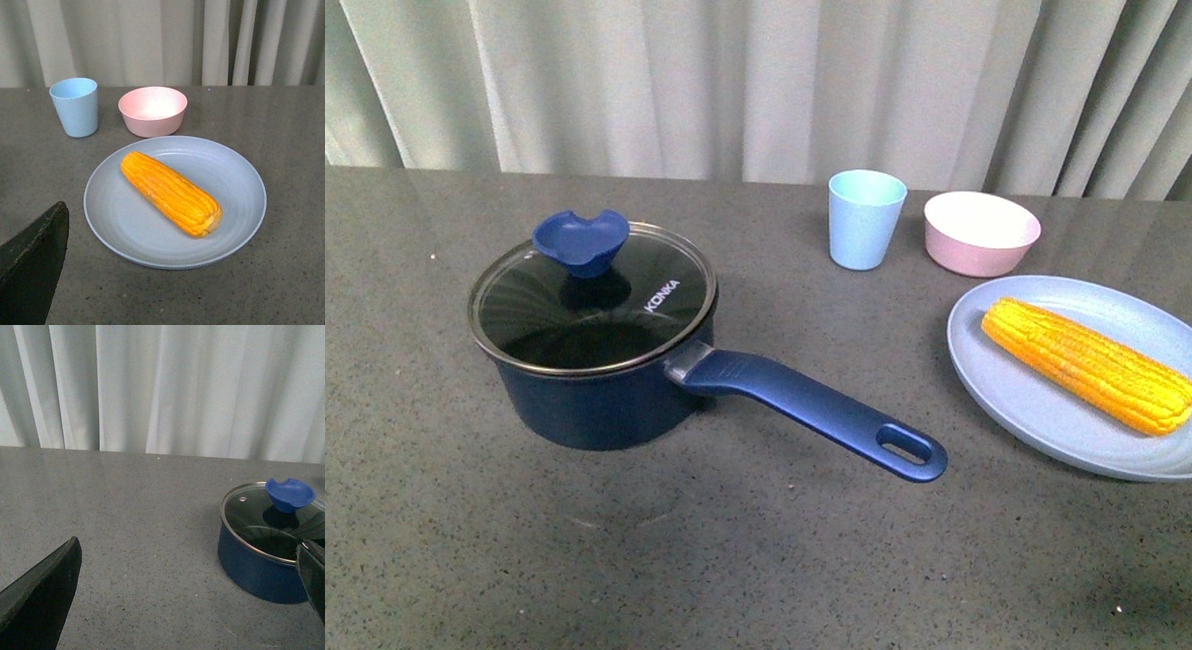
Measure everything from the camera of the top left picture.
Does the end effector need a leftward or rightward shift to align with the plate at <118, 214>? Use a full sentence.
To center on the plate at <118, 214>, the arm must translate left.
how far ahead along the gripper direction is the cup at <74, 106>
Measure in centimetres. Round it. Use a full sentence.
Moving straight along its axis, the tool tip reaches the level of the cup at <74, 106> after 38 centimetres.
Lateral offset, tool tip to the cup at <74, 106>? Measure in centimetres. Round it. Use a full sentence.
Centering the tool tip on the cup at <74, 106> calls for a sideways translation of 16 centimetres to the left.
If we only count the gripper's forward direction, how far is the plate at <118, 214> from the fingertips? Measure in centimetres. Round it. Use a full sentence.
The axial distance from the jaws to the plate at <118, 214> is 22 centimetres.
